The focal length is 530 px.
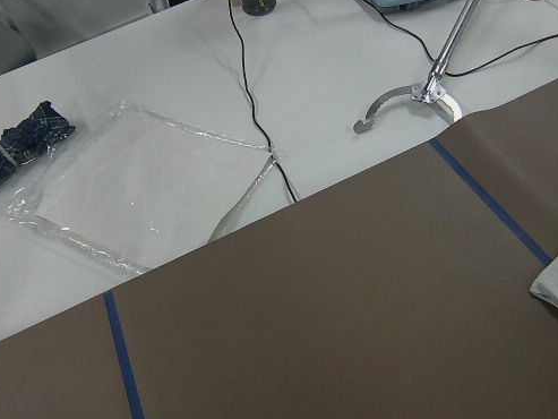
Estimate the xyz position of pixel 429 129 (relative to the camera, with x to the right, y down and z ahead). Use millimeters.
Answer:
(220, -117, 760)

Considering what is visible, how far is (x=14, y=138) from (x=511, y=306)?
30.30 inches

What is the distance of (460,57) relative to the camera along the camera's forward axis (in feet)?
2.776

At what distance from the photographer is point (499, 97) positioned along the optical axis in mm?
774

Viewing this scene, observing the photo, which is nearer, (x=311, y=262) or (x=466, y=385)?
(x=466, y=385)

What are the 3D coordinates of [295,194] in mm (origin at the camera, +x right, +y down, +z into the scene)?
(24, -21, 734)

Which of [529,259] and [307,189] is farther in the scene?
[307,189]

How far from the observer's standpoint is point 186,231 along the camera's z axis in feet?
2.384

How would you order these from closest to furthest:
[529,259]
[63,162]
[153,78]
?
1. [529,259]
2. [63,162]
3. [153,78]

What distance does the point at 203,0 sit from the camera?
1093mm

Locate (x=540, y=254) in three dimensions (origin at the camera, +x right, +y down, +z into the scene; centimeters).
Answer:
(25.2, 4.3, 49.3)

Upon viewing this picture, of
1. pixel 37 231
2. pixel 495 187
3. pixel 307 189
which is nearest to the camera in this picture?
pixel 495 187

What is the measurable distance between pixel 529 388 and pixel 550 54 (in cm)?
59.5

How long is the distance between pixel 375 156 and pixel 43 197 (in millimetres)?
504

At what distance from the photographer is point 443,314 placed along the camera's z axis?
47.8 cm

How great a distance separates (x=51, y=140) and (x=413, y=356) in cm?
69.1

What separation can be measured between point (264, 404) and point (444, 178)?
0.304m

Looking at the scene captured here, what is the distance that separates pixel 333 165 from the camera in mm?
753

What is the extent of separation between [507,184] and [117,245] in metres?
0.508

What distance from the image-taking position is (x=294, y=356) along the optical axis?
484mm

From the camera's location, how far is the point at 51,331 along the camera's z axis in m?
0.555

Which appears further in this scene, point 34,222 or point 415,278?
point 34,222

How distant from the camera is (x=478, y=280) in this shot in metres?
0.491
